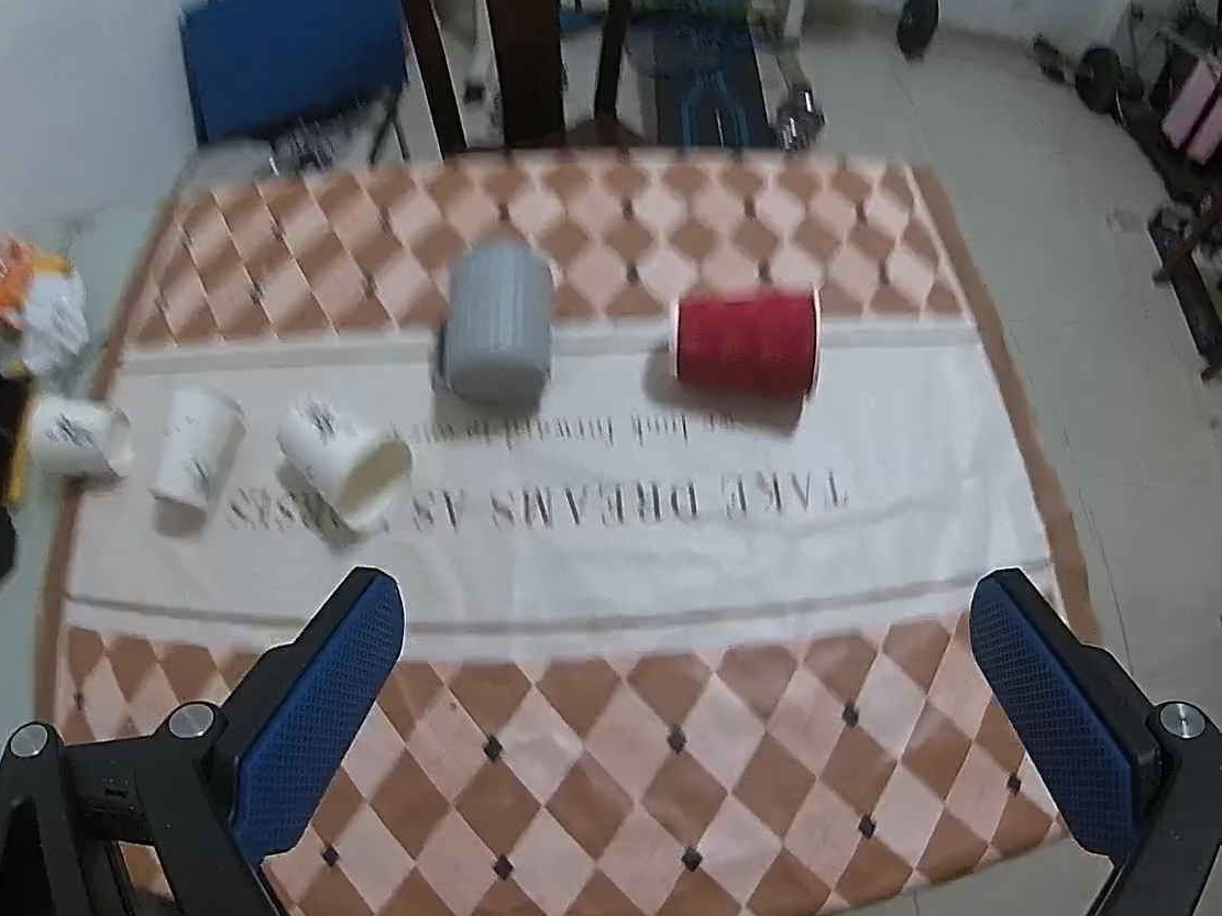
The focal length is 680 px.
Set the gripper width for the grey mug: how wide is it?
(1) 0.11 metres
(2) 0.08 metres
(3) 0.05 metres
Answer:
(2)
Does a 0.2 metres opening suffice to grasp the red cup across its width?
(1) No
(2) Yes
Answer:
(2)
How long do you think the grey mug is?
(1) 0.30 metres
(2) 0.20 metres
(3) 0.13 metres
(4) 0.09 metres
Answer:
(3)
